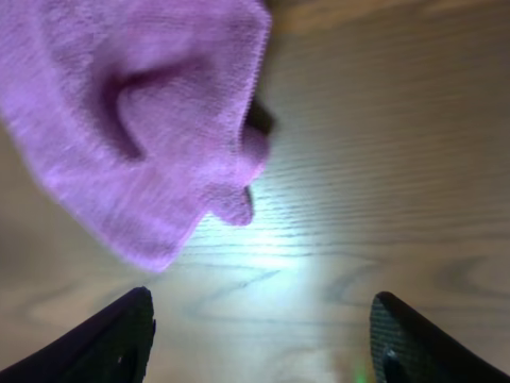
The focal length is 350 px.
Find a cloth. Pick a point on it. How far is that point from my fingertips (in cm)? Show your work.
Where the fingertips would meet: pixel (259, 316), depth ≈ 9.5 cm
Cloth: pixel (118, 78), depth ≈ 23.2 cm
Forward = object depth - fingertip depth = 23.2 - 9.5 = 13.7 cm
Right of the fingertips ≈ -9.6 cm
Down from the fingertips ≈ -11.0 cm
Straight-line distance = √(forward² + right² + down²) = √(13.7² + (-9.6)² + (-11.0)²) = 20.0 cm
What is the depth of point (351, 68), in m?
0.216
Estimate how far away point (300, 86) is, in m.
0.225
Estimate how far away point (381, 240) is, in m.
0.269
